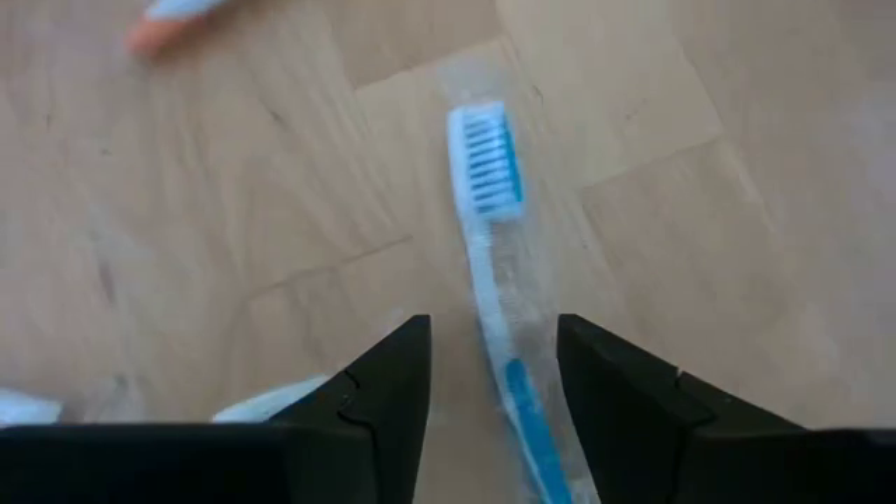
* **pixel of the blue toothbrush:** (485, 268)
